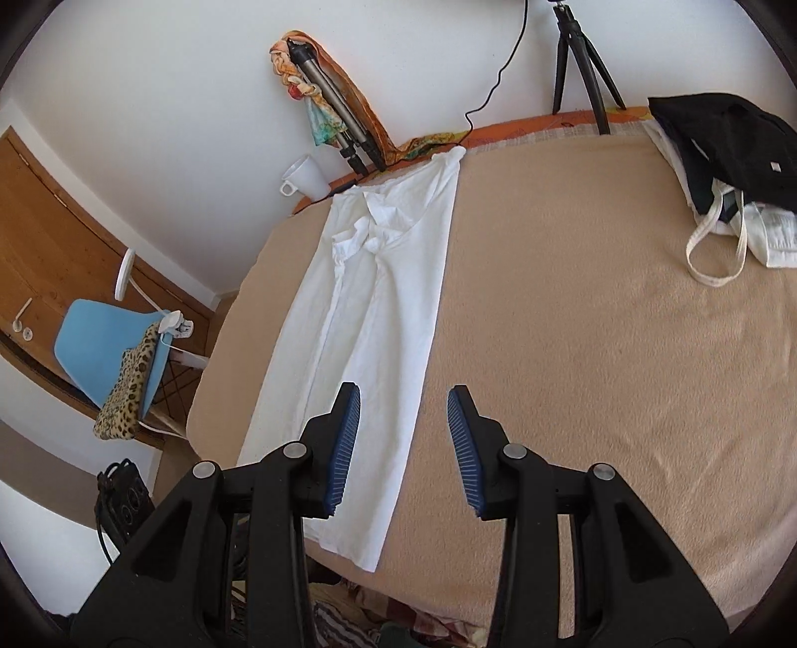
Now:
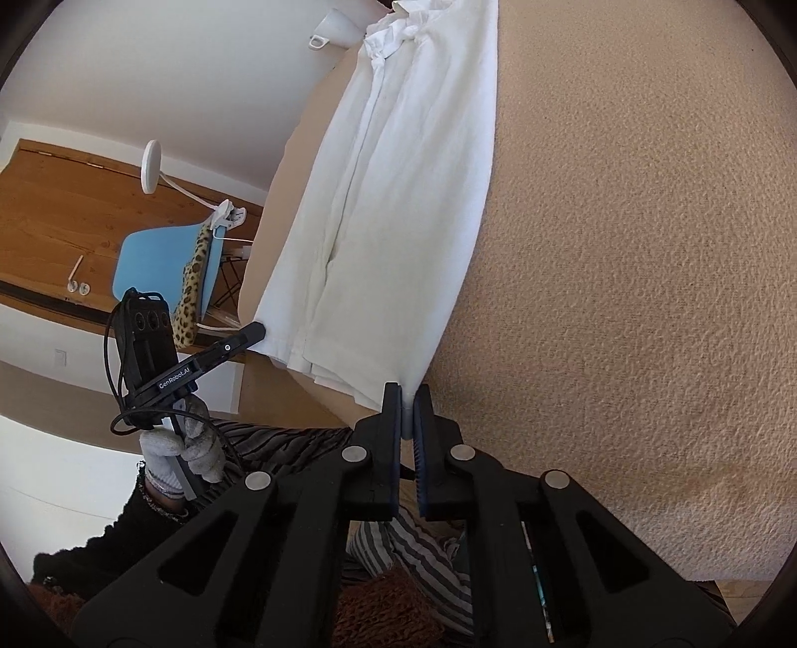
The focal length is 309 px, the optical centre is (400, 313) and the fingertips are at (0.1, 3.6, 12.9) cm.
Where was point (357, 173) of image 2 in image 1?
[321, 373]
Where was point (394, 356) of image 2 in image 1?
[355, 536]
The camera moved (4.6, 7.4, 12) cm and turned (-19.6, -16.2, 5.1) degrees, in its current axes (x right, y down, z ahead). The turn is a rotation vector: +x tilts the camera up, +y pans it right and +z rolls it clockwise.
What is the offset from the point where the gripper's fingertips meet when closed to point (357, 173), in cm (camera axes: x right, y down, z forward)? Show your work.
Match in image 1: (321, 373)
Lens distortion: too large to triangulate
Depth ~ 22.2 cm
Right of the camera ~ -3.3 cm
Down from the camera ~ -10.9 cm
Offset = (right, down, depth) - fingertips = (-3.3, -10.9, 22.2) - (0.1, 3.6, 12.9) = (-3.4, -14.5, 9.3) cm
Between the fingers? no
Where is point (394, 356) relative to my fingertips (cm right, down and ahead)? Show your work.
Match in image 1: (355, 536)
Lens distortion: too large to triangulate
Depth ~ 15.0 cm
Right of the camera = (x - centre x) * depth / focal length = (394 - 400) * 15.0 / 309 = -0.3 cm
Down from the camera = (y - centre y) * depth / focal length = (356 - 313) * 15.0 / 309 = 2.1 cm
Offset = (right, down, depth) - fingertips = (-0.3, 2.1, 15.0) - (0.1, 3.6, 12.9) = (-0.4, -1.5, 2.1) cm
Between the fingers? no
